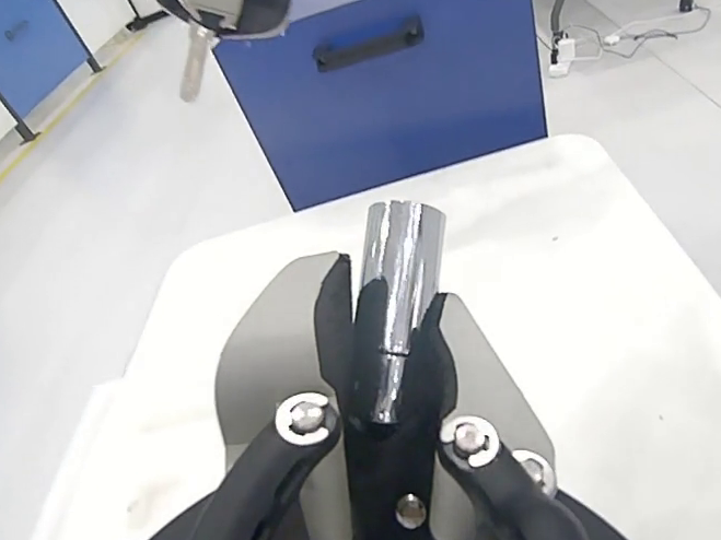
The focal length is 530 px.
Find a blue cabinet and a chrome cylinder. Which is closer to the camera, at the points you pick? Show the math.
Blue cabinet: at (402, 37), depth ≈ 62.4 cm
Chrome cylinder: at (402, 289), depth ≈ 12.3 cm
Depths: 12.3 < 62.4
Closer: chrome cylinder
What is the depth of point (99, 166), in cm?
294.4
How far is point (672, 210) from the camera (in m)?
1.412
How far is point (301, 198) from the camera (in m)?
0.806
